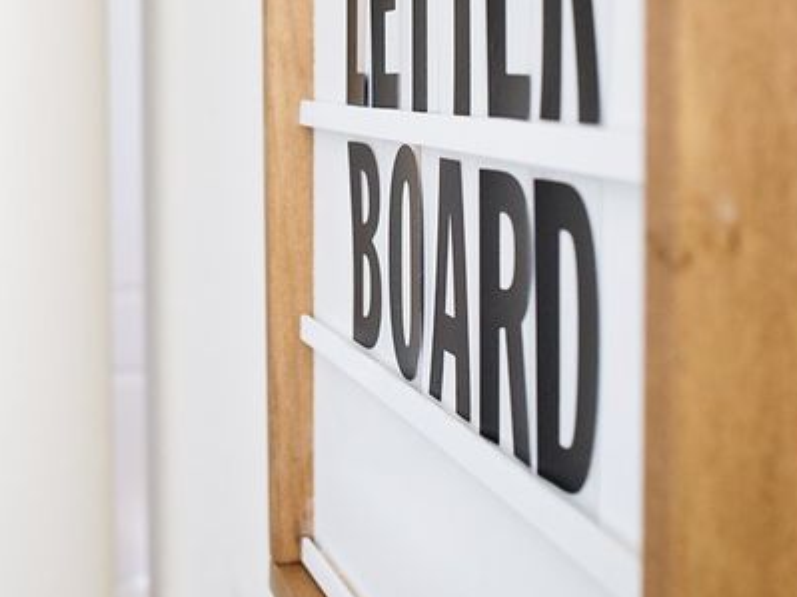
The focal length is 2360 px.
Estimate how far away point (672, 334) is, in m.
0.845
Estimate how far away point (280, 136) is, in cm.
146.0
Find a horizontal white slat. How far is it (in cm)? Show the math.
Pixel: (488, 468)
Edges: (304, 320), (640, 588)
Size in pixels = √((640 - 304)² + (588 - 320)²) = 430 px
Actual size ≈ 19.0 cm
Depth = focal length · actual size / size in pixels = 2360 · 19.0 / 430 = 104.3 cm
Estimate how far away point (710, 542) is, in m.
0.847
